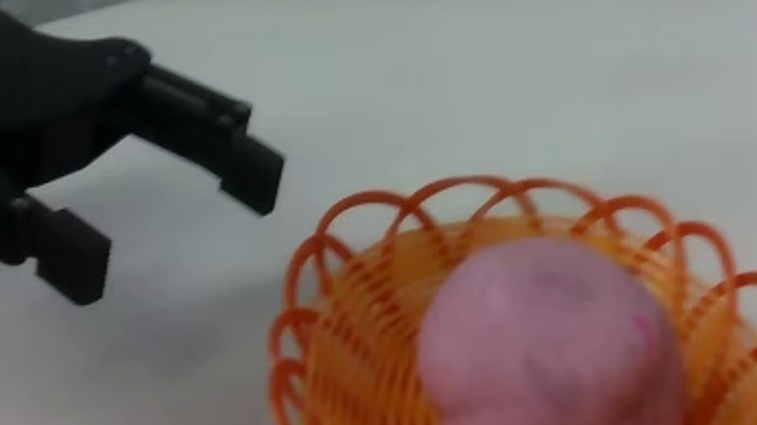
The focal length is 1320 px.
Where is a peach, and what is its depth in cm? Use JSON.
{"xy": [548, 375], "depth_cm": 29.8}
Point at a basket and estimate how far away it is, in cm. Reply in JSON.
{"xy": [356, 371], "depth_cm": 35.7}
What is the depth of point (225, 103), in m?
0.409
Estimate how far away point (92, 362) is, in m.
0.427
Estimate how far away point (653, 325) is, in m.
0.307
